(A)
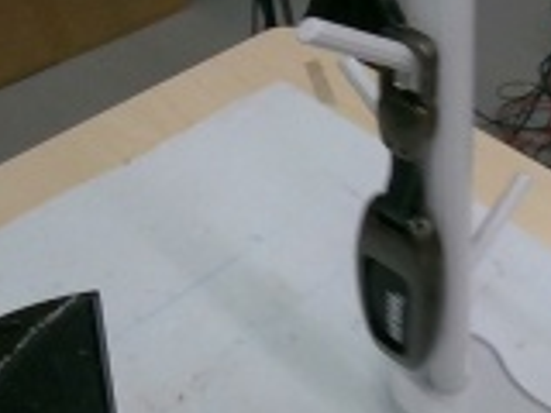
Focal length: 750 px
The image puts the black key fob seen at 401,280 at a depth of 279 millimeters.
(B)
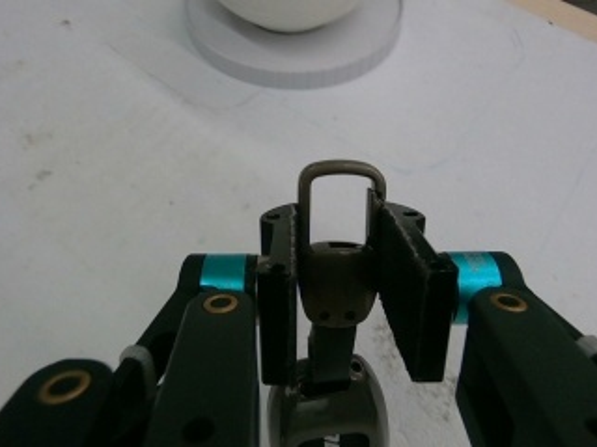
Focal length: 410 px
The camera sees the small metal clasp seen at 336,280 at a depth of 101 millimeters.
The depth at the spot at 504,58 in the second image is 302 millimeters.
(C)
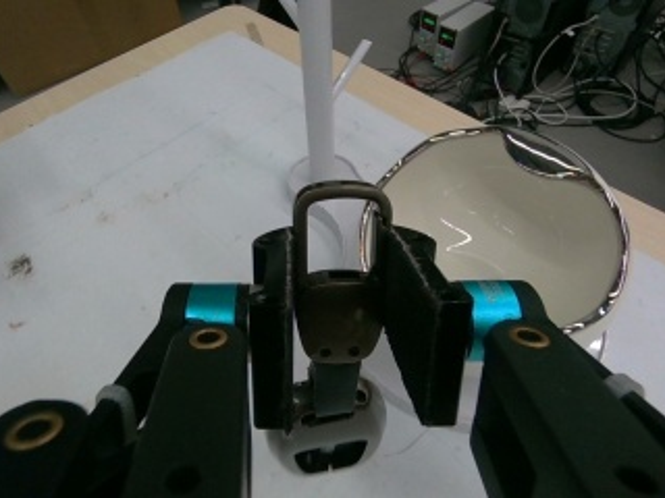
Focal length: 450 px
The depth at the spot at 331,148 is 341 millimeters.
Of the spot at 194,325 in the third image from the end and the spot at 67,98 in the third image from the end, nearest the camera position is the spot at 194,325 in the third image from the end.
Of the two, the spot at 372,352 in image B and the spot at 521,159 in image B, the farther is the spot at 521,159 in image B.
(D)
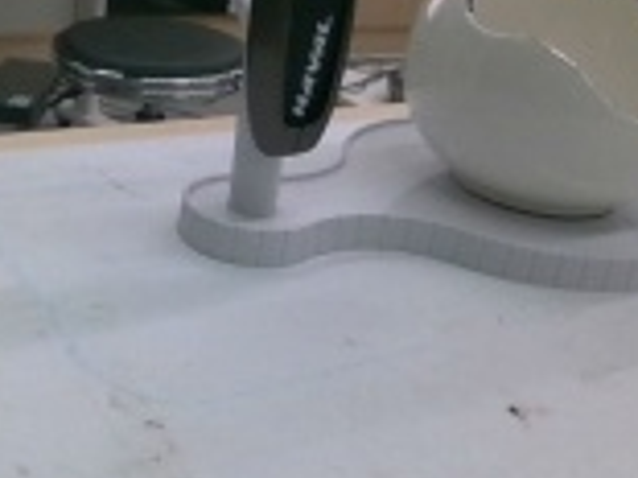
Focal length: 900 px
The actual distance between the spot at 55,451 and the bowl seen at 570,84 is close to 234 millimeters.
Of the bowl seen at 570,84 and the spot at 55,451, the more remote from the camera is the bowl seen at 570,84.
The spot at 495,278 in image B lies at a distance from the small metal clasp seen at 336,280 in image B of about 37 millimeters.
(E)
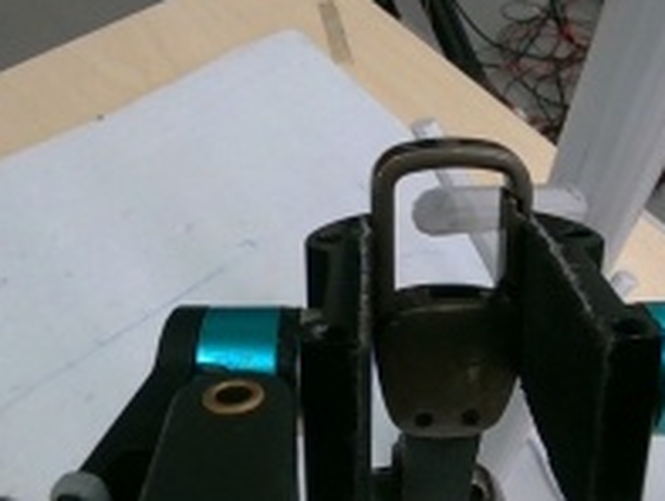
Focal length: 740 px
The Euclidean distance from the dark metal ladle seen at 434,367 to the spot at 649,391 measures 34 millimeters.
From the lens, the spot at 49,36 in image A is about 1958 millimeters away.
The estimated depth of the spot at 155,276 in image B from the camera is 216 millimeters.
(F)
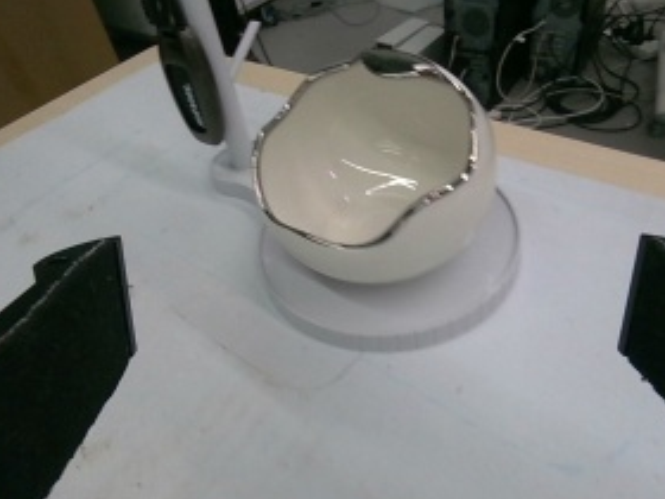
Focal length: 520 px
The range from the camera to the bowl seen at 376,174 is 339 millimeters.
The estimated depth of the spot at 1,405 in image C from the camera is 270 millimeters.
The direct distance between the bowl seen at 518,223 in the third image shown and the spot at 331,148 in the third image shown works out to 142 millimeters.
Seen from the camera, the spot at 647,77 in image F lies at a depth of 1628 millimeters.
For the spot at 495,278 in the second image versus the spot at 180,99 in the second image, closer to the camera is the spot at 495,278 in the second image.
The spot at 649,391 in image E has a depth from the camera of 74 millimeters.
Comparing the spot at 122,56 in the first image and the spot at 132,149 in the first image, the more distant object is the spot at 122,56 in the first image.
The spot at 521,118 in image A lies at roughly 1603 millimeters from the camera.
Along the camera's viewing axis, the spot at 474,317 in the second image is 68 millimeters out.
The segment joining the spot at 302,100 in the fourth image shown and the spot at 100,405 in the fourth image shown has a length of 136 millimeters.
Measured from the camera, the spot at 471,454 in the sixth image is 242 millimeters away.
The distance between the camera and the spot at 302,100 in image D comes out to 330 millimeters.
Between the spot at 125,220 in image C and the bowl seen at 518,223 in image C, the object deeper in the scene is the spot at 125,220 in image C.
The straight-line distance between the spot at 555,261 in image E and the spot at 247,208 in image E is 306 millimeters.
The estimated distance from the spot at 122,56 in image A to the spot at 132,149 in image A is 1476 millimeters.
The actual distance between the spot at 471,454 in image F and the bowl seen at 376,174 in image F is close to 177 millimeters.
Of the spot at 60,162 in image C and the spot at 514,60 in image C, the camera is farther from the spot at 514,60 in image C.
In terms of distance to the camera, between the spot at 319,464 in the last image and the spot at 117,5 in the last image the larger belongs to the spot at 117,5 in the last image.
